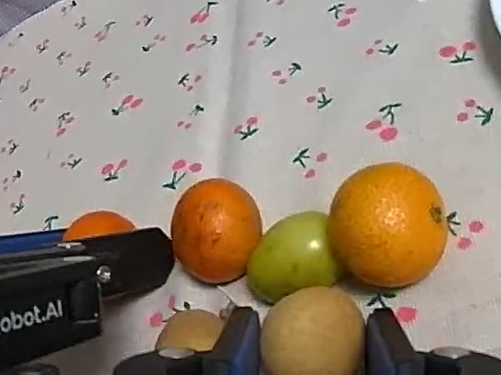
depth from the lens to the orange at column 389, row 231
Approx. 16.6 centimetres.
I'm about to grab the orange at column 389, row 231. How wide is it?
Approx. 3.1 centimetres.
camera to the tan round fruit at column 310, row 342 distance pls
Approx. 14.6 centimetres.
